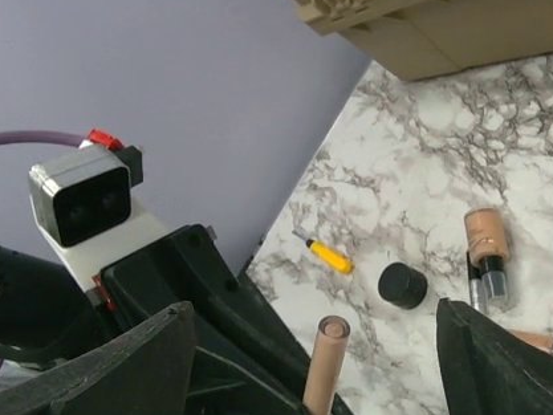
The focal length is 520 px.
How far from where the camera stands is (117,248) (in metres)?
0.281

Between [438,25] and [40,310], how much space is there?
47.2cm

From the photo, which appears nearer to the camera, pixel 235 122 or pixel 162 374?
pixel 162 374

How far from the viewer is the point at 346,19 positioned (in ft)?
1.905

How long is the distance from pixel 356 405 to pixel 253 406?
35.4 centimetres

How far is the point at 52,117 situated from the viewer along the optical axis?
73.2 centimetres

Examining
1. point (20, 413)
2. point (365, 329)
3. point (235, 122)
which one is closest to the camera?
point (20, 413)

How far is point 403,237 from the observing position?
60.8cm

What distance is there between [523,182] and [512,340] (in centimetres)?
45.6

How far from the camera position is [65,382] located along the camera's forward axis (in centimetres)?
9.1

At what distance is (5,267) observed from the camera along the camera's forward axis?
1.034 feet

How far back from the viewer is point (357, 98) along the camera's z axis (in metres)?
0.809

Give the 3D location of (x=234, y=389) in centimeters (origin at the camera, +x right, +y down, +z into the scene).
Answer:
(-2.0, 8.8, 25.1)

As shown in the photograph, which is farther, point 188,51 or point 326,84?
point 326,84

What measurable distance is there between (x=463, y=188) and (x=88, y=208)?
42.3cm

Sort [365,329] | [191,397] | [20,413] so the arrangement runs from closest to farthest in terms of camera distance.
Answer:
[20,413] < [191,397] < [365,329]

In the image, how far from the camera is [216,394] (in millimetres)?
263

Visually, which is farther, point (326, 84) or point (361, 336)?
point (326, 84)

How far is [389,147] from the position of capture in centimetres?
70.0

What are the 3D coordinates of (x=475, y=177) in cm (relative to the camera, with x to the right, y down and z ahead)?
(22.1, -3.4, 55.9)

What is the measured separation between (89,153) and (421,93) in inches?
20.52

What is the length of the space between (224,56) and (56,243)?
1.853ft

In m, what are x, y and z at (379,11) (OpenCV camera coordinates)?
(0.109, -0.204, 0.545)
